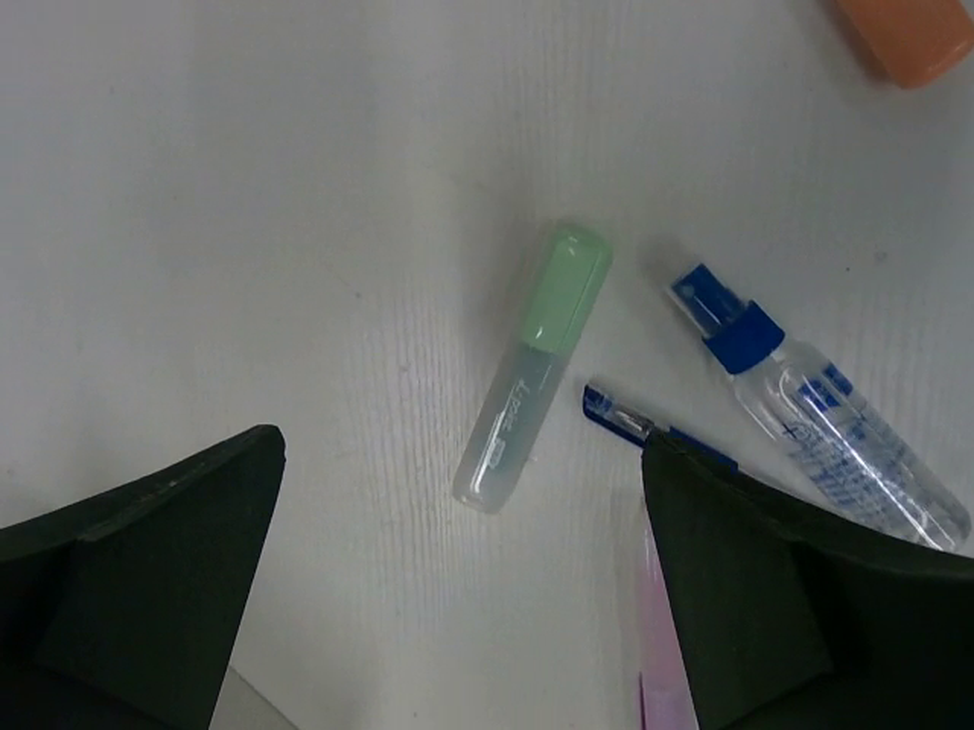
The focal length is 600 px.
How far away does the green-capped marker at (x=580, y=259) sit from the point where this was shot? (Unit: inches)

Approx. 8.8 inches

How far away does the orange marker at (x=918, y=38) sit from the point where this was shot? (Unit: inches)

Approx. 7.1 inches

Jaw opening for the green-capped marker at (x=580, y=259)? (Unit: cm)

Approx. 2.4 centimetres

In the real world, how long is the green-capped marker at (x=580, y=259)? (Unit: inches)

Approx. 4.8 inches

